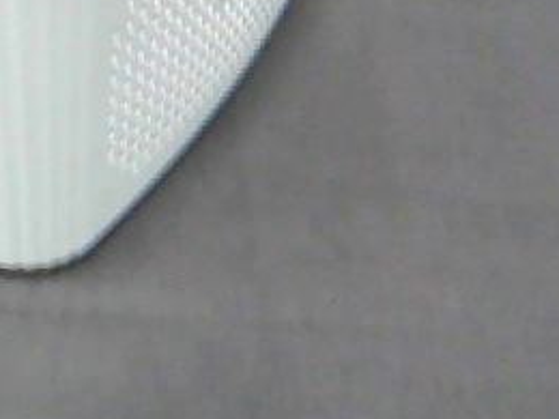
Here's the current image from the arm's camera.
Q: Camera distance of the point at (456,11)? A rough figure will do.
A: 0.69 metres
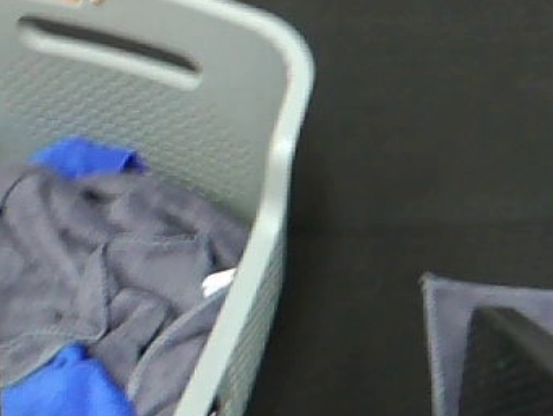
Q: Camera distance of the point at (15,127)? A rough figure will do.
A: 0.53 metres
